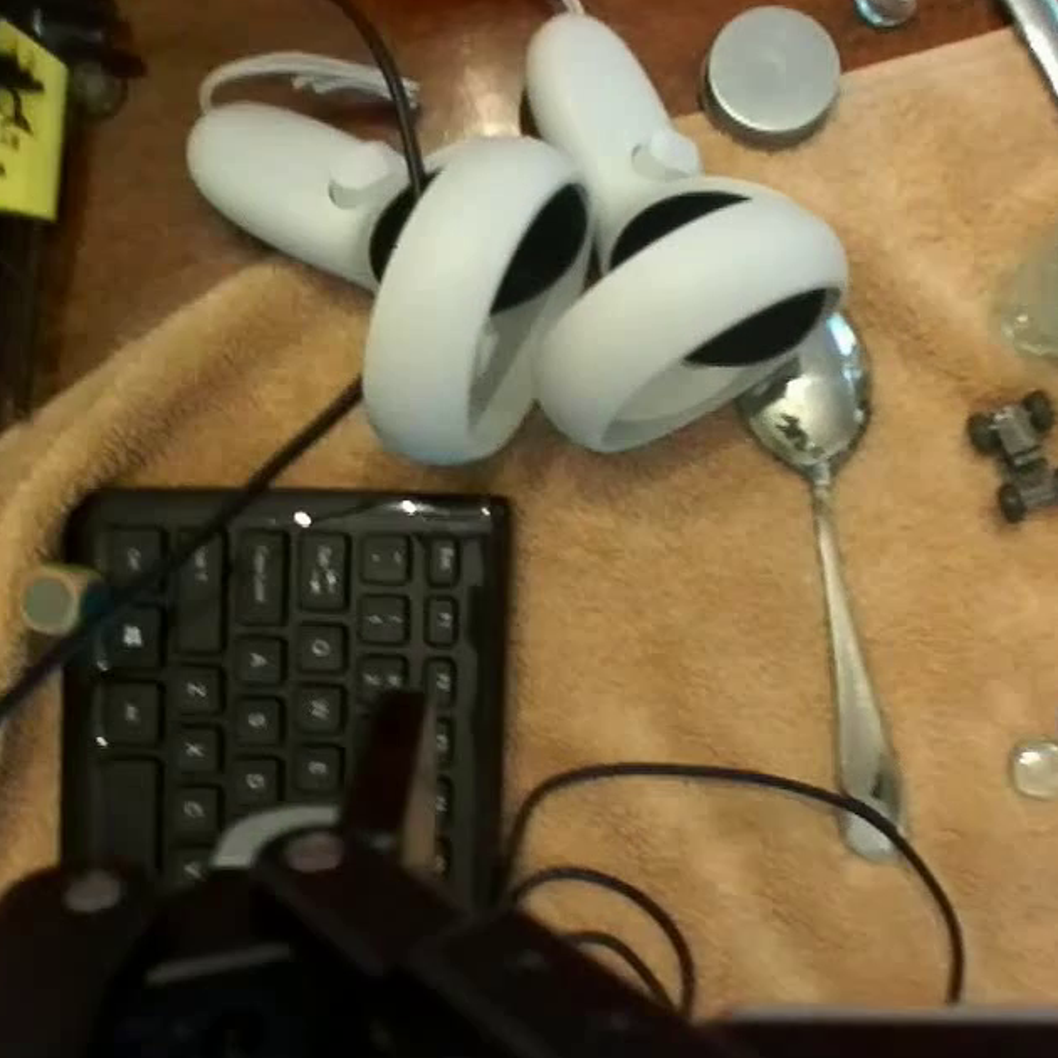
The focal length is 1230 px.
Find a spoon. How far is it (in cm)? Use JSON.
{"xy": [805, 412], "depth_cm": 39.9}
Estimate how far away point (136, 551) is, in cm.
37.8
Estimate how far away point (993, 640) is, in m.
0.411
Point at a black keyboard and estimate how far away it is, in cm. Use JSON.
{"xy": [341, 605], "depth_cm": 37.7}
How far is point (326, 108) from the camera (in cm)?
39.3
